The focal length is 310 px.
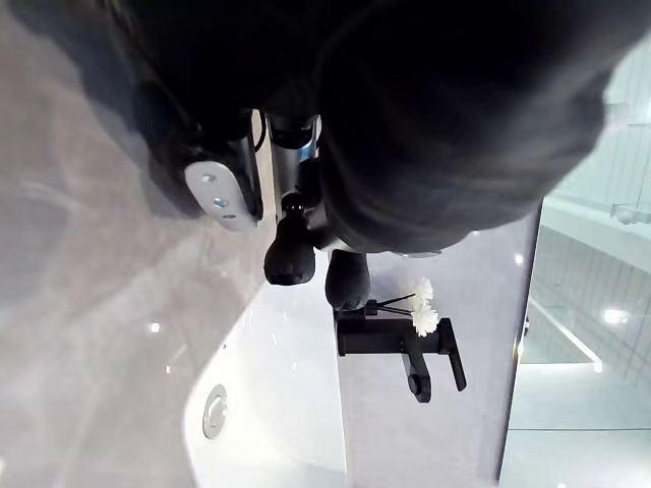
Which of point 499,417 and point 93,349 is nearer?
point 93,349

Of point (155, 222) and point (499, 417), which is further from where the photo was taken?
point (499, 417)

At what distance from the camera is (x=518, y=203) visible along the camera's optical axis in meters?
0.077

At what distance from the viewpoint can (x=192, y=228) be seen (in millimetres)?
161

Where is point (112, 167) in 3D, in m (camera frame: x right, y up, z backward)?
(-0.081, 0.032, -0.113)

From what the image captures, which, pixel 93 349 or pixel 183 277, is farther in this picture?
pixel 183 277

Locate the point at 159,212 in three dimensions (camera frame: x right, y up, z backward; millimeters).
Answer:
(-79, 18, -139)

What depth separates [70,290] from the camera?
4.09 inches

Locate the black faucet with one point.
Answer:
(396, 346)

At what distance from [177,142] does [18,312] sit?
0.075m

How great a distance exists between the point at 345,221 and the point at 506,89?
0.055 metres

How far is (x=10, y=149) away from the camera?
8.0 cm

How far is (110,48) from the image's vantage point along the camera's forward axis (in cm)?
10.3

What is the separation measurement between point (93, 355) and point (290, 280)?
3.22 inches

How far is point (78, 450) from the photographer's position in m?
0.116

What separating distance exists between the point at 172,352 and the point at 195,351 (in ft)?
0.078

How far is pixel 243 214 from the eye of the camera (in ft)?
0.461

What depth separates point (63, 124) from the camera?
0.094 m
